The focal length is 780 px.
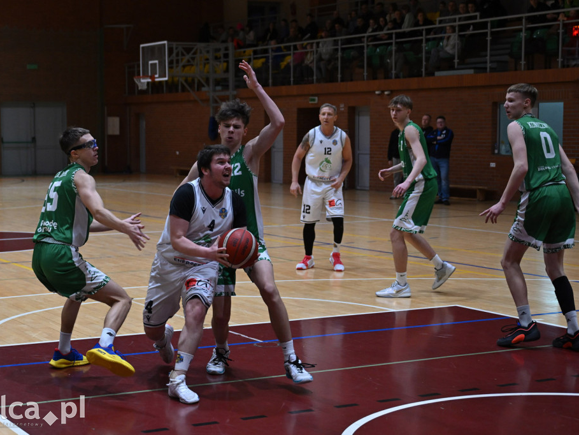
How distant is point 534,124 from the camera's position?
18.4ft

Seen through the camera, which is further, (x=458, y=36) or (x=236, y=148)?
(x=458, y=36)

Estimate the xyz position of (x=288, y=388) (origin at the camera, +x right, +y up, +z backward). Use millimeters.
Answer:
(-4, -1007, -4629)

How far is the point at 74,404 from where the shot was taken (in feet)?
14.0

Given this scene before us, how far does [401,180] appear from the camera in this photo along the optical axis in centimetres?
1904

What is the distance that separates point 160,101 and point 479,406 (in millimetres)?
25911

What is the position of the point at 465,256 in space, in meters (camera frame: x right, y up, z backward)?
(2.26, -0.49, -10.05)

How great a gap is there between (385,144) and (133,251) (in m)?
11.7

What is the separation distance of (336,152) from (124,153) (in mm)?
23054

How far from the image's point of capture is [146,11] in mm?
30595

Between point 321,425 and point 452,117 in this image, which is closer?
point 321,425

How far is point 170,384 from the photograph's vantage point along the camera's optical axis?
4.38m

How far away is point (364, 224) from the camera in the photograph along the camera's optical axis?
13582 mm

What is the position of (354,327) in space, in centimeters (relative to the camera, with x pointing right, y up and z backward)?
(51, -87, -618)

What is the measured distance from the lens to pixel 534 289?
25.5 feet

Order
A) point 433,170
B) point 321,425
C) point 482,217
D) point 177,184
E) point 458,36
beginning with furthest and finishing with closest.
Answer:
point 177,184 > point 458,36 > point 482,217 > point 433,170 > point 321,425

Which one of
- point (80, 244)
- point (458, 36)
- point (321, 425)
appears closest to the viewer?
point (321, 425)

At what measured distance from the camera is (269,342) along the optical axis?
5.71 m

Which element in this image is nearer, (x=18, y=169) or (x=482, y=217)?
(x=482, y=217)

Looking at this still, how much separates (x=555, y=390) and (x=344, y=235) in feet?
25.1

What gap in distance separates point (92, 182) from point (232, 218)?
91 cm

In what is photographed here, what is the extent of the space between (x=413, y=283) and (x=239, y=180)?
12.1 ft

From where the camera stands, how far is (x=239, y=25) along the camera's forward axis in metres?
27.6
